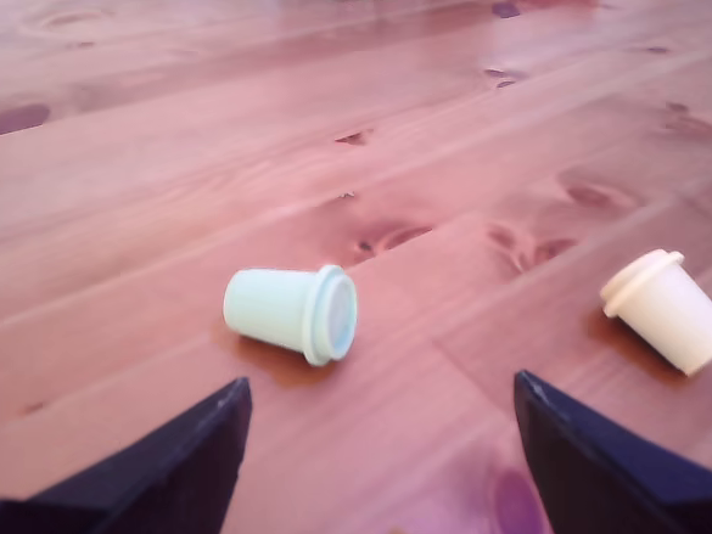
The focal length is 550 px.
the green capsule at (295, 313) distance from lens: 0.19 m
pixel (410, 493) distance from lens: 0.18 m
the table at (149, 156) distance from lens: 0.30 m
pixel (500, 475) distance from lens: 0.18 m
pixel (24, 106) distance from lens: 0.32 m
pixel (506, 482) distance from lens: 0.18 m
